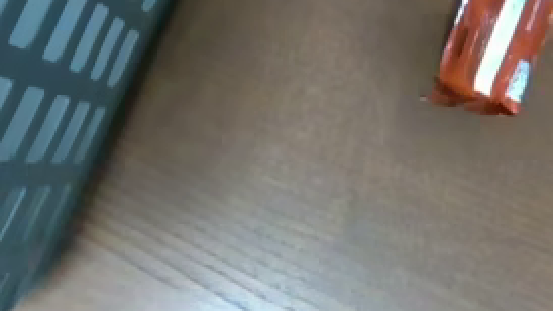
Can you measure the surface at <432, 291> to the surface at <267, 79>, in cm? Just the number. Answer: 13.6
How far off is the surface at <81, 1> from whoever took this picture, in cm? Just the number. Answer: 23.4
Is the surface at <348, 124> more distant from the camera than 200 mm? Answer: yes
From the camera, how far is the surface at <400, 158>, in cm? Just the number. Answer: 32.9
